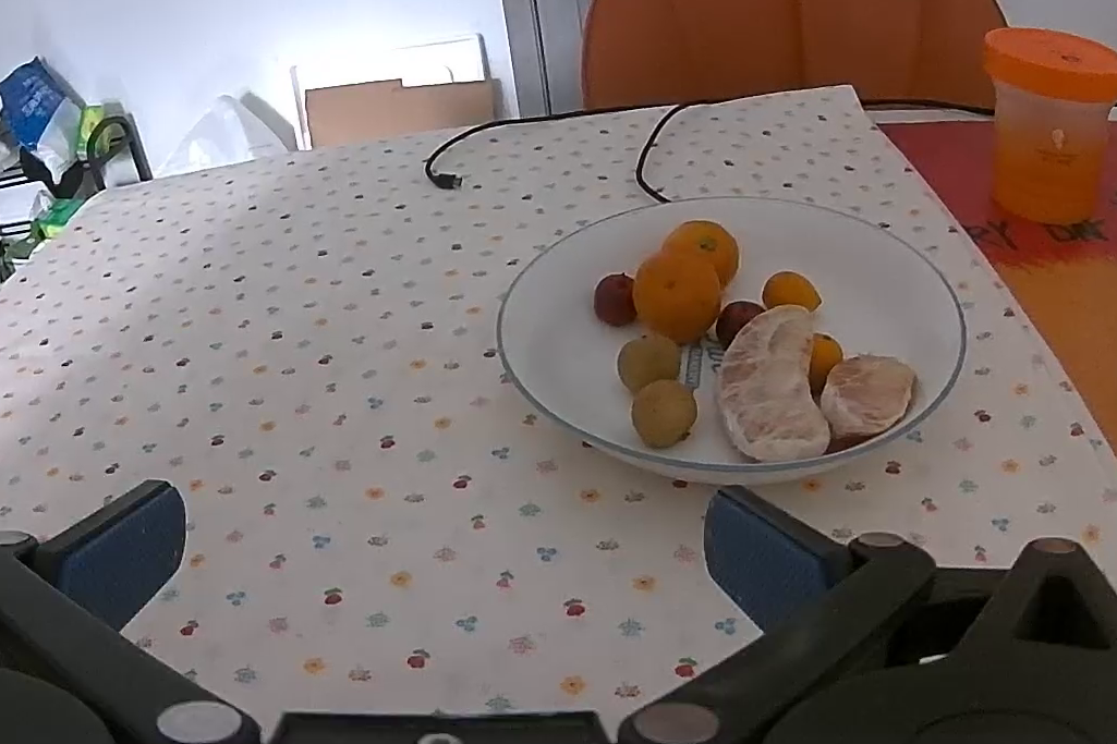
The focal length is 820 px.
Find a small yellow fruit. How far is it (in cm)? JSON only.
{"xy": [663, 413], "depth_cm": 30.6}
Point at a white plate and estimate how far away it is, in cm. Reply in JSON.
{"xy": [886, 300], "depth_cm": 33.9}
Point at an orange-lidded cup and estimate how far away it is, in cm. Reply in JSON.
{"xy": [1056, 84], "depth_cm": 35.8}
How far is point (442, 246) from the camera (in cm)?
50.2
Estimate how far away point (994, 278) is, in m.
0.365
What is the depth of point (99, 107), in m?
1.881
